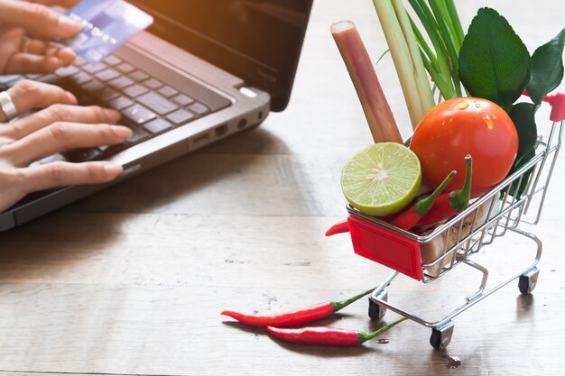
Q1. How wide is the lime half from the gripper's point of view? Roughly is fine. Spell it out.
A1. Four centimetres

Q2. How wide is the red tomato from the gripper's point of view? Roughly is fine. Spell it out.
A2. Six centimetres

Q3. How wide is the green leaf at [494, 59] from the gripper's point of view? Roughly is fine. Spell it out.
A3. Four centimetres

